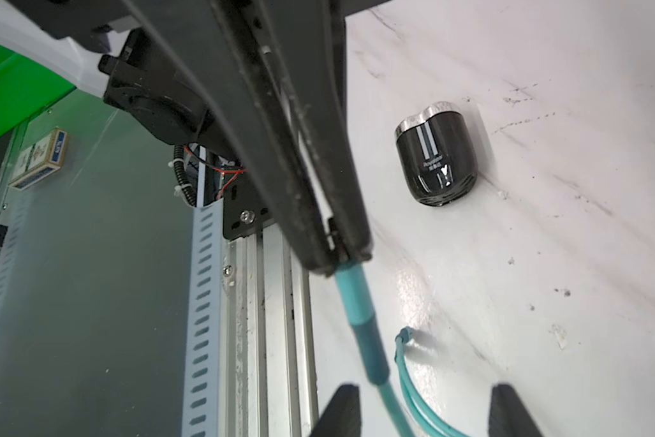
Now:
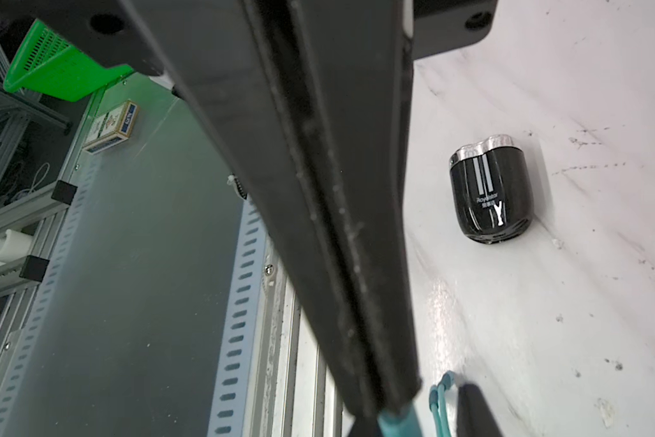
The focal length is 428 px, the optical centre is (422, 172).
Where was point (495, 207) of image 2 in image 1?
[441, 169]
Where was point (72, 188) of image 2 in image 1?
[2, 228]
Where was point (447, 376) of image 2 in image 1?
[411, 331]
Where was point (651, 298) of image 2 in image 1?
[588, 228]
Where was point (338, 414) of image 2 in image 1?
[312, 395]
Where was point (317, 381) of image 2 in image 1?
[288, 368]
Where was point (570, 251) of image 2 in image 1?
[514, 199]
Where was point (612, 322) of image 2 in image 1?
[557, 255]
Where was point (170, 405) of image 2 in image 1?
[138, 425]
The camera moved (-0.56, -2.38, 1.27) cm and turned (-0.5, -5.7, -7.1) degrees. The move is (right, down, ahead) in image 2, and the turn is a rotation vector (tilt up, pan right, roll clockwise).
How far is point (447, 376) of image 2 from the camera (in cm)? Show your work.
Match in image 1: (411, 331)
Lens distortion: small, but non-square pixels can throw off triangulation
Estimated depth ≈ 28.5 cm
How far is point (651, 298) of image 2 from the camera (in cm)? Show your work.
Match in image 1: (588, 228)
Lens distortion: small, but non-square pixels can throw off triangulation
Estimated depth ≈ 25.0 cm
